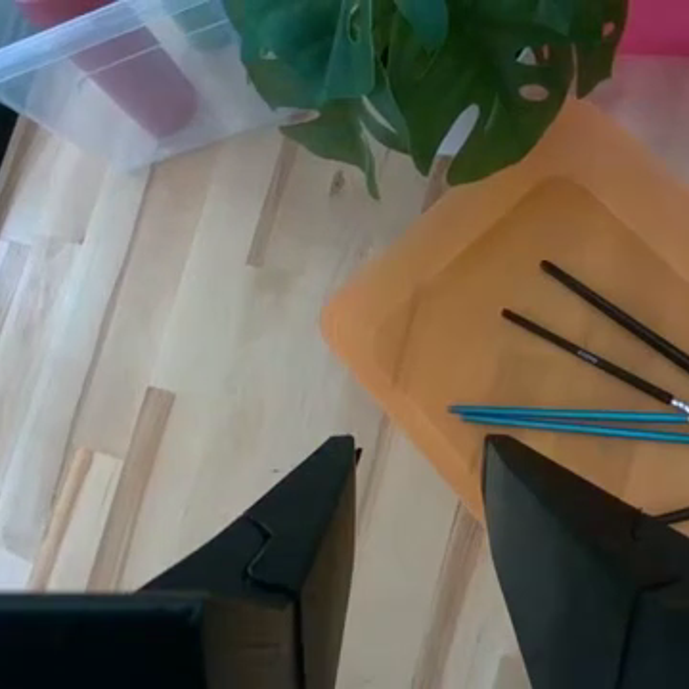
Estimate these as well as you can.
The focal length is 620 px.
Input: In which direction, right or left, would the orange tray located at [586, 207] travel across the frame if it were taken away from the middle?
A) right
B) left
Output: A) right
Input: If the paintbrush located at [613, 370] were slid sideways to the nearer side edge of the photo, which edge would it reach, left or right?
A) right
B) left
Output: A) right
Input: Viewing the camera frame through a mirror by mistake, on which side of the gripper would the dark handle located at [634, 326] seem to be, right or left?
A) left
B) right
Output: A) left
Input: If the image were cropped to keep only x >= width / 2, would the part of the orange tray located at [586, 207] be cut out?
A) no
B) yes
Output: A) no
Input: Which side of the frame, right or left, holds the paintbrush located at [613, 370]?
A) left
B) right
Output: B) right
